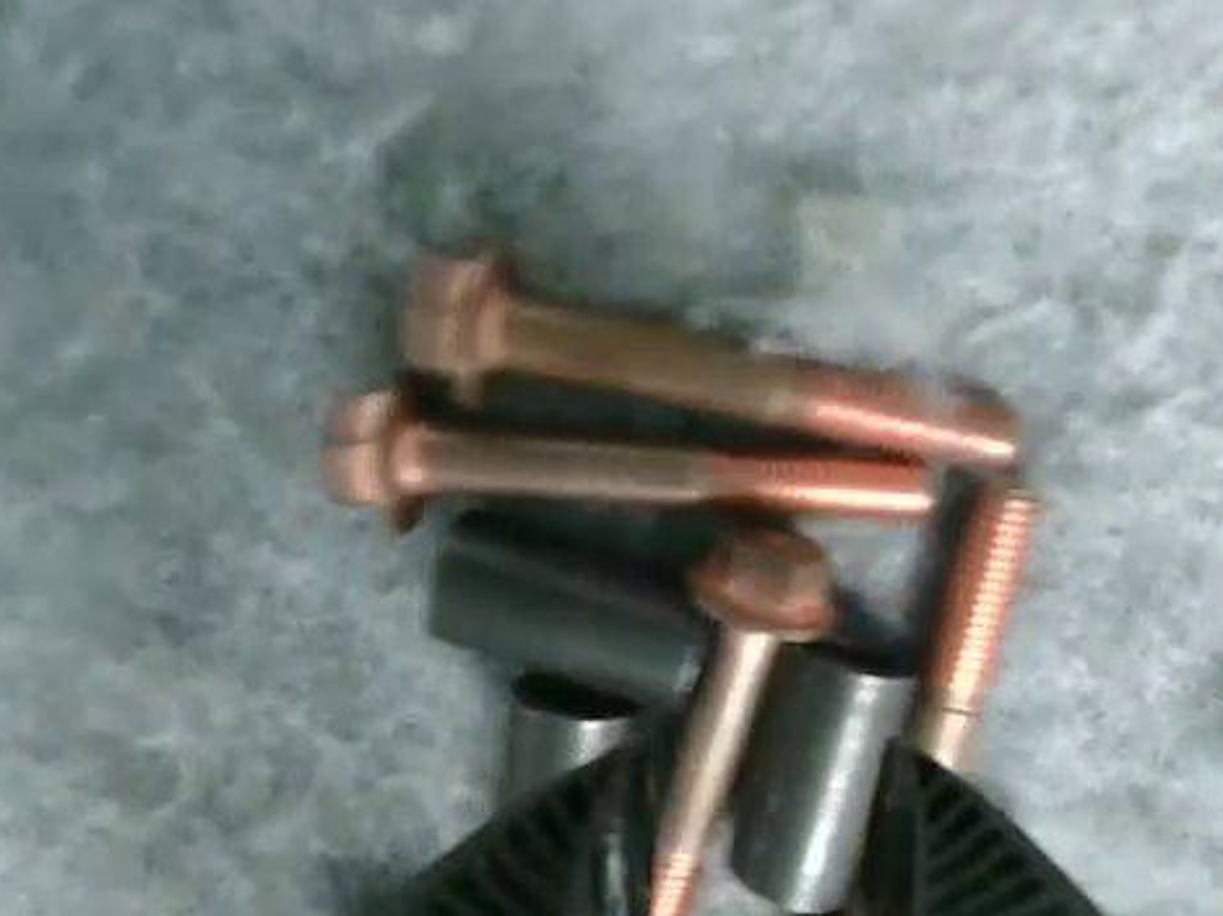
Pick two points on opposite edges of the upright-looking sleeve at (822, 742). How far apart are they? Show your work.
True size ≈ 3.5 cm
Edge pixels: (770, 902), (852, 652)
Size in pixels = √((852 − 770)² + (902 − 652)²) = 263 px
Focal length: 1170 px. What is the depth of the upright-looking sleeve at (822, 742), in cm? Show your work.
Distance = focal length × true size ÷ size in pixels = 1170 × 3.5 ÷ 263 = 15.6 cm
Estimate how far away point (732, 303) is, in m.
0.146
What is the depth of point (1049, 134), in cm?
13.9
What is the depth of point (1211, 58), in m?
0.135
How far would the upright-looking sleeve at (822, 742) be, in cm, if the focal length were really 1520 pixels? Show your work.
Distance = focal length × true size ÷ size in pixels = 1520 × 3.5 ÷ 263 = 20.2 cm
